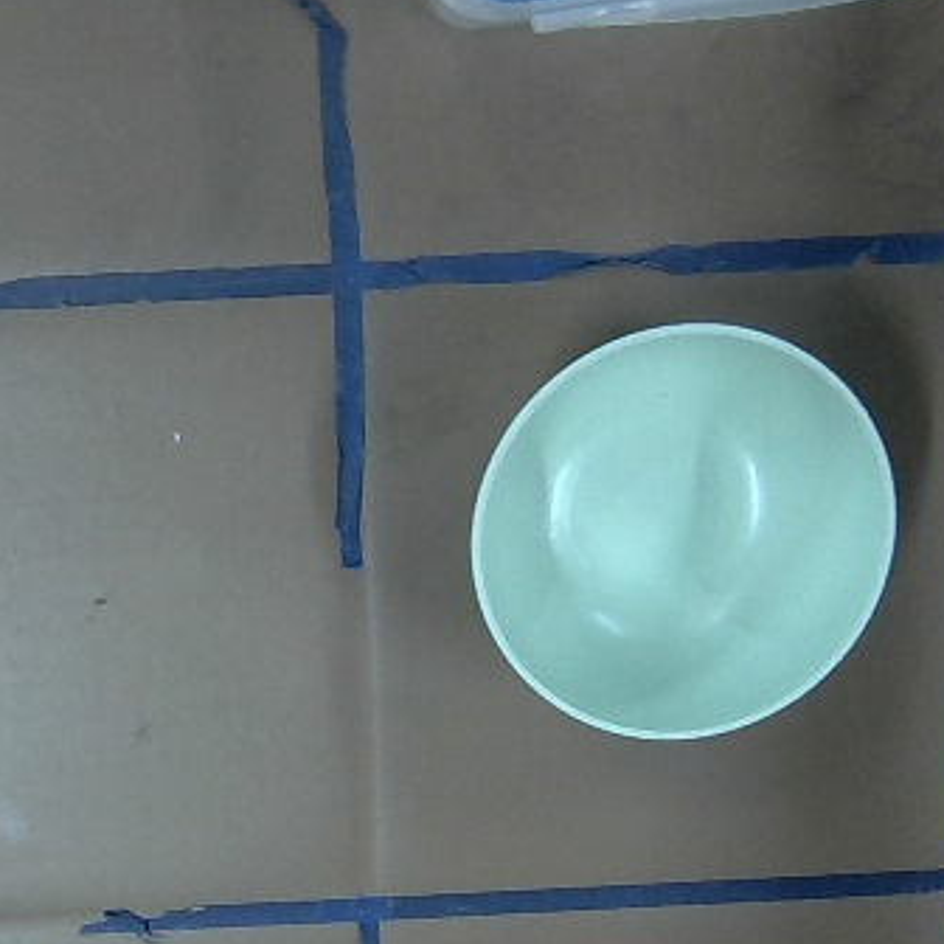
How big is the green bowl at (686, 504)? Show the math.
True span ≈ 13.4 cm
Edges: (473, 531), (894, 531)
Span in the image = 894 − 473 = 421 px
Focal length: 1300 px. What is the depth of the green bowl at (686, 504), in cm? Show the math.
Depth = focal length × true span ÷ span in the image = 1300 × 13.4 ÷ 421 = 41.4 cm
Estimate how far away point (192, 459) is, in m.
0.46
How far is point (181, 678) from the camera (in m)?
0.48
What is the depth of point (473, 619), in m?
0.48
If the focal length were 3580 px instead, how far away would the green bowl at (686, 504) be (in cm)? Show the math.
Depth = focal length × true span ÷ span in the image = 3580 × 13.4 ÷ 421 = 113.9 cm
